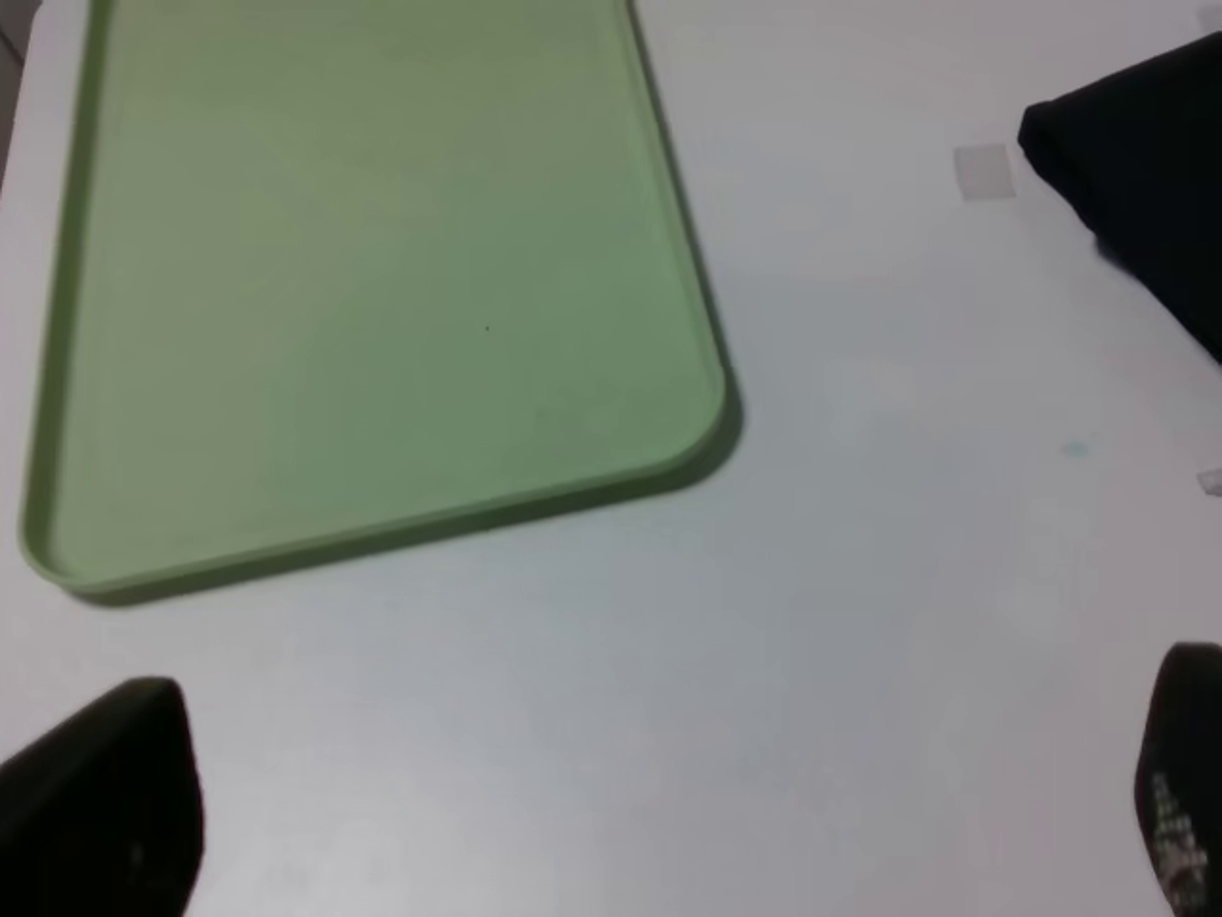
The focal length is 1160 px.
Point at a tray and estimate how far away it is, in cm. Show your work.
Location: (375, 295)
Edges: (52, 298), (703, 298)
Size in pixels = 703 - 52 = 651 px
Real size ≈ 27.4 cm
Distance from the camera = focal length * real size / size in pixels = 1160 * 27.4 / 651 = 48.8 cm
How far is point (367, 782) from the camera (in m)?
0.375
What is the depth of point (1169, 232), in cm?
42.3
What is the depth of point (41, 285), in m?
0.511
